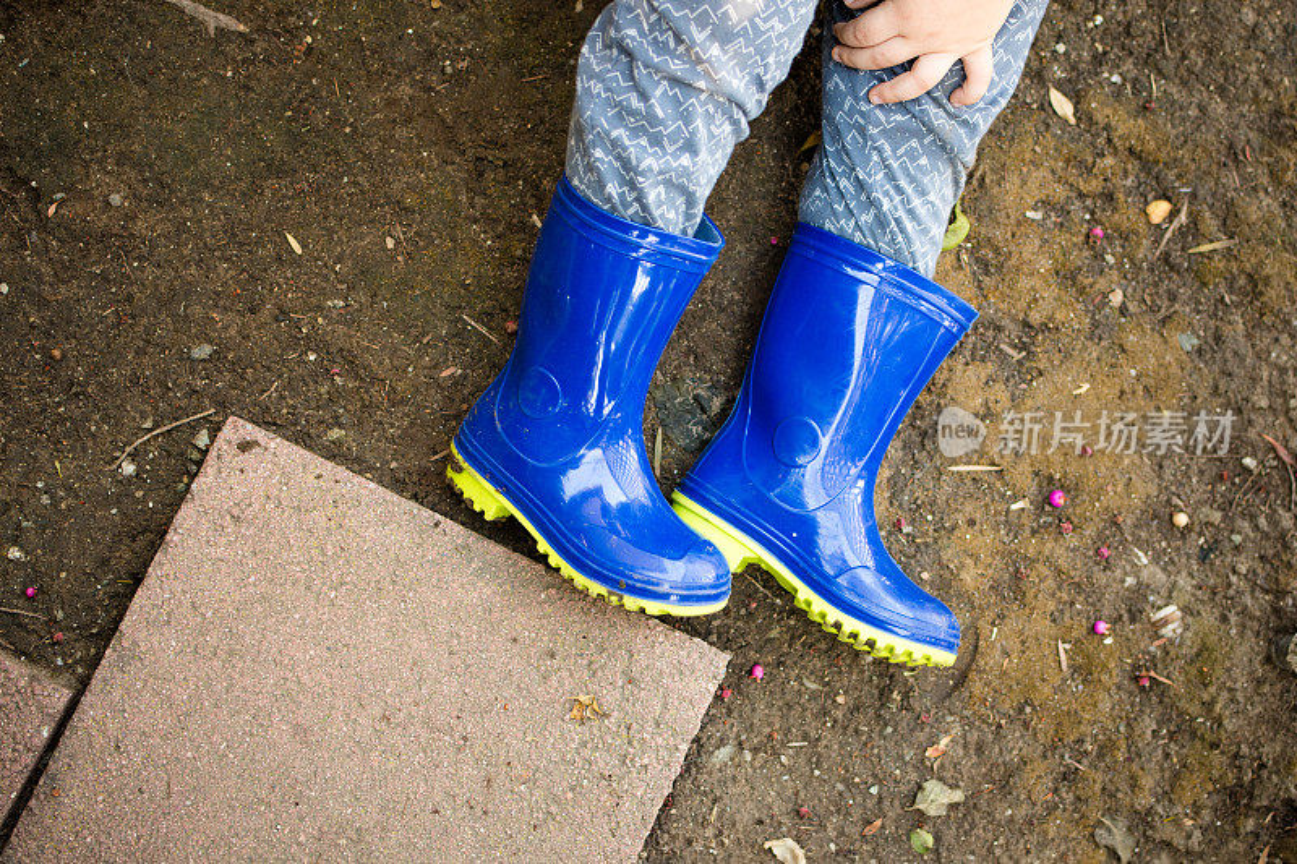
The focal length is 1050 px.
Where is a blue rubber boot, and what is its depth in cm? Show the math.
Position in the image: (830, 444)
Endpoints: (827, 629), (837, 237)
Size in pixels = √((837 - 827)² + (629 - 237)²) = 392 px
Actual size ≈ 19.3 cm
Depth = focal length · actual size / size in pixels = 1050 · 19.3 / 392 = 51.7 cm
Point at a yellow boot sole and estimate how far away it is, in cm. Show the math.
Position in the image: (804, 594)
Endpoints: (672, 500), (950, 665)
Size in pixels = √((950 - 672)² + (665 - 500)²) = 323 px
Actual size ≈ 16.1 cm
Depth = focal length · actual size / size in pixels = 1050 · 16.1 / 323 = 52.3 cm
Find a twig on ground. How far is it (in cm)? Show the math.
Position in the image: (156, 435)
Endpoints: (109, 466), (214, 409)
Size in pixels = √((214 - 109)² + (466 - 409)²) = 119 px
Actual size ≈ 6.0 cm
Depth = focal length · actual size / size in pixels = 1050 · 6.0 / 119 = 52.9 cm
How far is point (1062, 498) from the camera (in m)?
0.585
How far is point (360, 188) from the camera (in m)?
0.552
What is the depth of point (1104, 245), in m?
0.604
